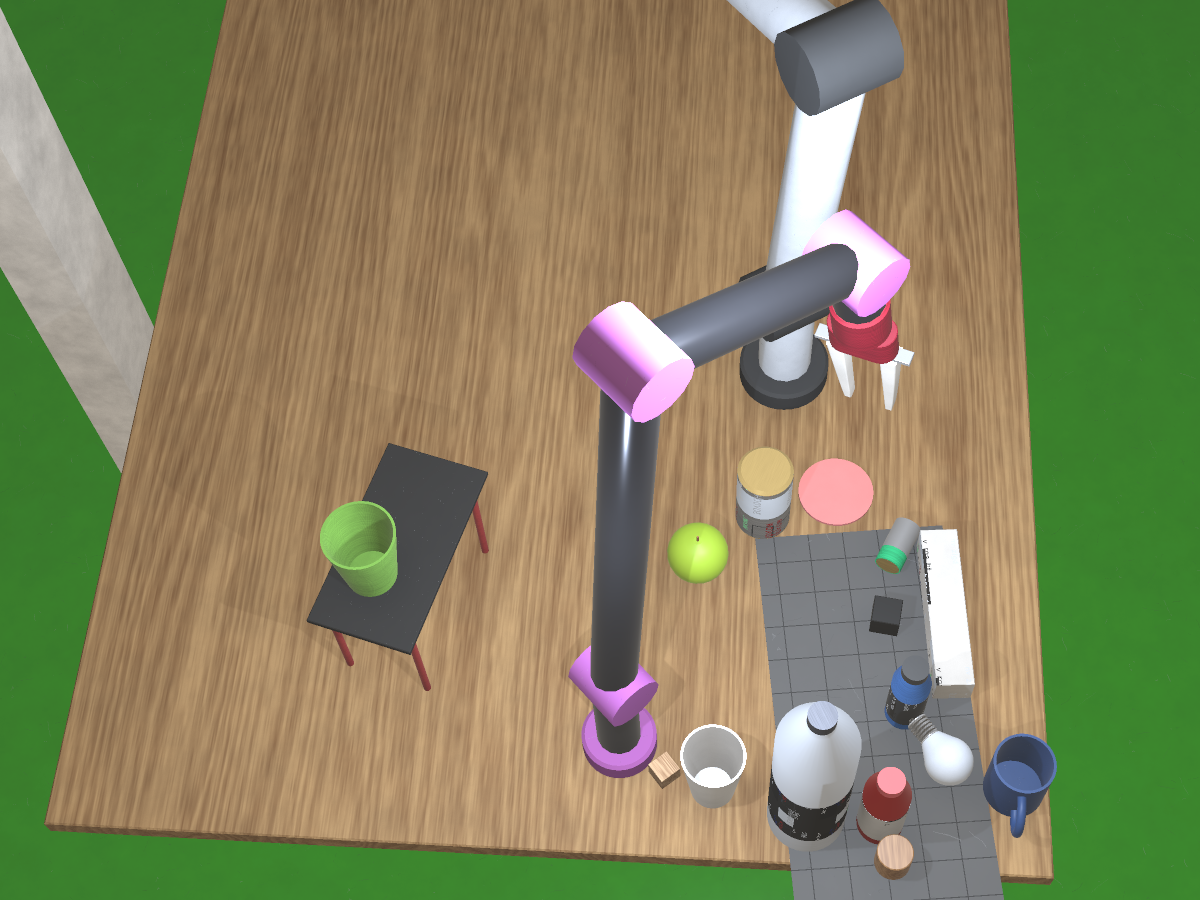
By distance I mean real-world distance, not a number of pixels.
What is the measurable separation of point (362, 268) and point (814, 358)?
621 mm

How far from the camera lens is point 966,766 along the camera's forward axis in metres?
2.01

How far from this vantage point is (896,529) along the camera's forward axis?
85.57 inches

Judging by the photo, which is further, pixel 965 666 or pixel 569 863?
pixel 569 863

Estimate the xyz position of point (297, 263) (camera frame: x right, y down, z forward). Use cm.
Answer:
(-40.8, -25.2, 244.2)

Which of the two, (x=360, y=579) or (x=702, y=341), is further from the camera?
(x=360, y=579)

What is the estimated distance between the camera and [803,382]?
2.27m

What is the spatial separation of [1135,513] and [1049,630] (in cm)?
27.7

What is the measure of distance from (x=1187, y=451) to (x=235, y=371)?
172.4 cm

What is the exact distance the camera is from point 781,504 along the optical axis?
7.008 feet

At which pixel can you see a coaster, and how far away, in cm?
(835,492), 223.2 cm

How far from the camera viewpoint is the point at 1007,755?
2.04 meters

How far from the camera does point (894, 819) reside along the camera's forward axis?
6.369ft

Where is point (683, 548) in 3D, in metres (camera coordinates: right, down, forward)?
(0.099, 0.116, 2.138)

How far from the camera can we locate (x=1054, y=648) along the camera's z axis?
3.02 m

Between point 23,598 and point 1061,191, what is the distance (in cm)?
205.9

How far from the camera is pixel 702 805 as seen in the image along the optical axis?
204.9 centimetres

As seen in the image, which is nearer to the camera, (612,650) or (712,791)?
(612,650)

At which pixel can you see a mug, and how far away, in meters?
(1019,778), 2.045 meters
